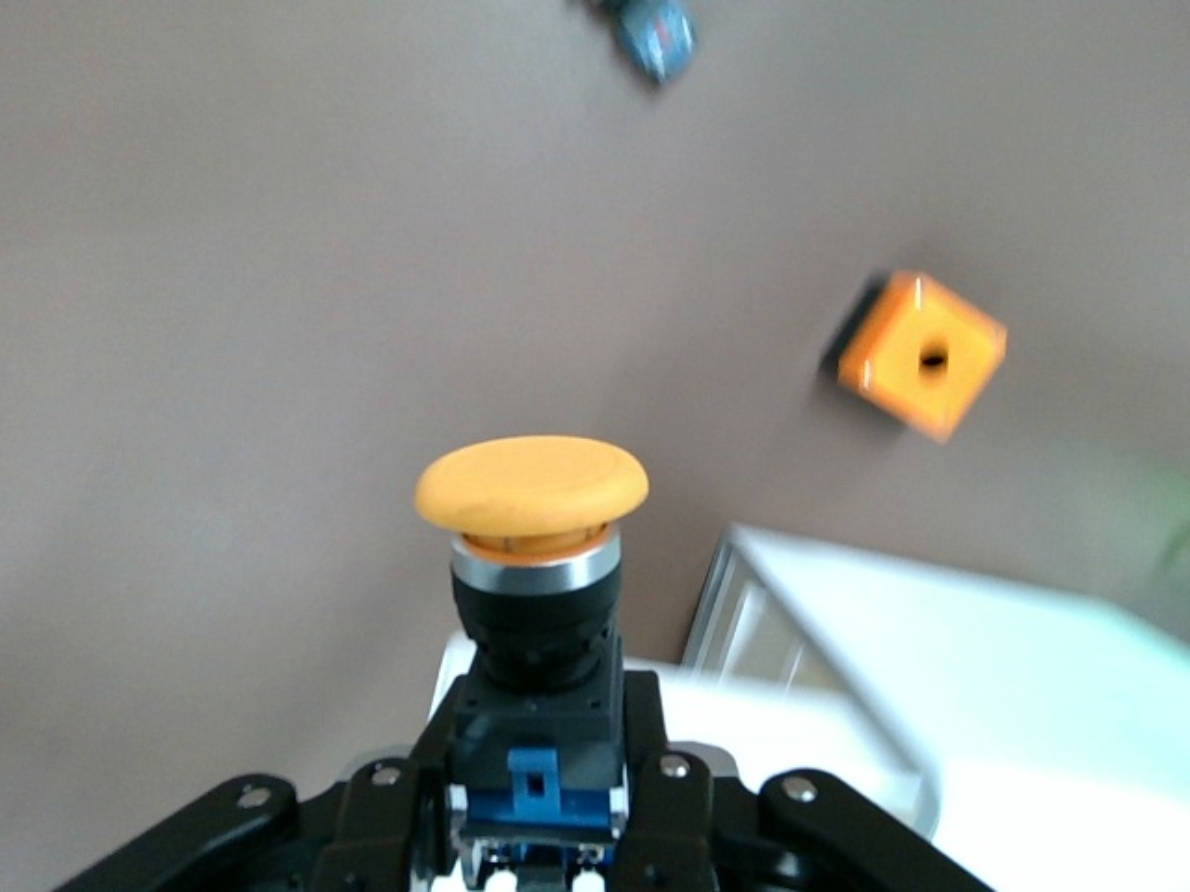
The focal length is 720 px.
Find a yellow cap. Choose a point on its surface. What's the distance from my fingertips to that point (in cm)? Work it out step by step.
Where the fingertips would meet: at (552, 710), depth ≈ 16.4 cm
Yellow cap: at (517, 493), depth ≈ 11.7 cm
Forward = object depth − fingertip depth = 11.7 − 16.4 = -4.7 cm
Right of the fingertips ≈ -0.2 cm
Down from the fingertips ≈ -5.3 cm
Straight-line distance = √(forward² + right² + down²) = √((-4.7)² + (-0.2)² + (-5.3)²) = 7.1 cm
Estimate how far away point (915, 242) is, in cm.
50.3
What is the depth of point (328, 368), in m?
0.479
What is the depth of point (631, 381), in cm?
50.8
